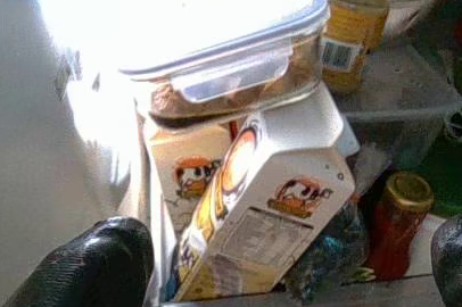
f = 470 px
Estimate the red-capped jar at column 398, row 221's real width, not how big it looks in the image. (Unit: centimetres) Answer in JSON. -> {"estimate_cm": 3.7}
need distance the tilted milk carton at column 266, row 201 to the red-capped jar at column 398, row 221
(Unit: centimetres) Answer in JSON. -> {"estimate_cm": 11.6}
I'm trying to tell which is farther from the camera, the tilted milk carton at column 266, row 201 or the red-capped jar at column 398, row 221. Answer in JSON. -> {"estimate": "red-capped jar"}
